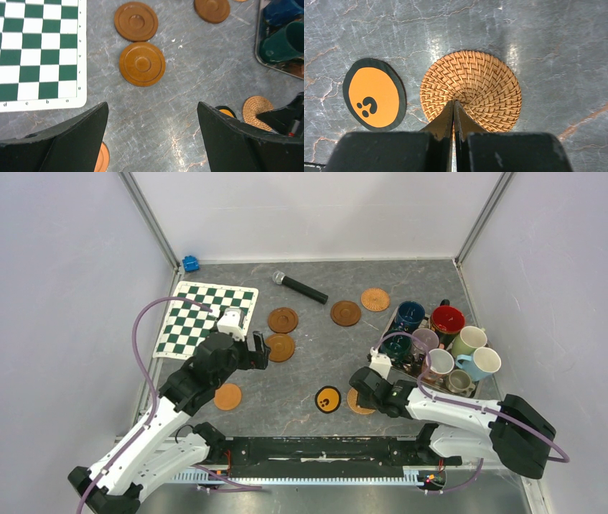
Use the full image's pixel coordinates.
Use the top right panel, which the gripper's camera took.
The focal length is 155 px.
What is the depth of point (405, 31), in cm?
14.9
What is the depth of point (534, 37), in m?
0.127
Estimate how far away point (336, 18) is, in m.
0.160
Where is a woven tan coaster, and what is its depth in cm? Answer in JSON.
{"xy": [476, 80], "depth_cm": 14.2}
